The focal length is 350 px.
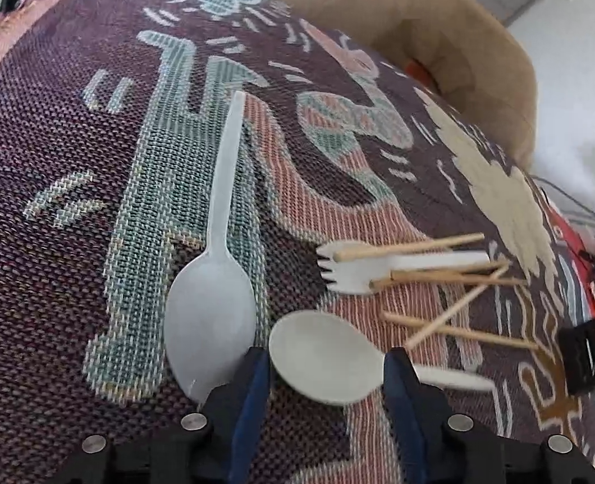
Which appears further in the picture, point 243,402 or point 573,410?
point 573,410

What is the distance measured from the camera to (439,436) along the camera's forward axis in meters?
0.07

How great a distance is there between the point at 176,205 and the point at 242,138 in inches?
2.34

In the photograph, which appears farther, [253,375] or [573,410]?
[573,410]

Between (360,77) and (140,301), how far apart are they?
282 mm

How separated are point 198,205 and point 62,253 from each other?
0.06 m

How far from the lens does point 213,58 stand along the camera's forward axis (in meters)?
0.20

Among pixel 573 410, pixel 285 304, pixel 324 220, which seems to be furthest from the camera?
pixel 573 410

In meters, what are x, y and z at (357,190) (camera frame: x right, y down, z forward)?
(0.035, -0.030, 0.200)

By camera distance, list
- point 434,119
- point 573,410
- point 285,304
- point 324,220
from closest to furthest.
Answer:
point 285,304, point 324,220, point 573,410, point 434,119

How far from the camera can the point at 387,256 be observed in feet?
0.57

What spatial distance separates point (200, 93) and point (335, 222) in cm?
10.6

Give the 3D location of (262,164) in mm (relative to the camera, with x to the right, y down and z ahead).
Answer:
(-18, -39, 172)

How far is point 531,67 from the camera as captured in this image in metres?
0.51

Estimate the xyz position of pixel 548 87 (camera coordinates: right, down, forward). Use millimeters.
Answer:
(942, -622, 977)

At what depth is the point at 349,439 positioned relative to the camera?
0.396ft

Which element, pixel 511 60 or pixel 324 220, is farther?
pixel 511 60

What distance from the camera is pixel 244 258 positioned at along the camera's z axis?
0.14 metres

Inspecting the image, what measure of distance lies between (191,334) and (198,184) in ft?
0.22

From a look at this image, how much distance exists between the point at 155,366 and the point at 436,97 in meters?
0.46

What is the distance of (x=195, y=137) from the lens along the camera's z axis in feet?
0.53

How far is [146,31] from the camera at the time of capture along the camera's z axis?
0.18m

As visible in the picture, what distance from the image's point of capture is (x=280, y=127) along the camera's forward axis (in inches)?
7.76
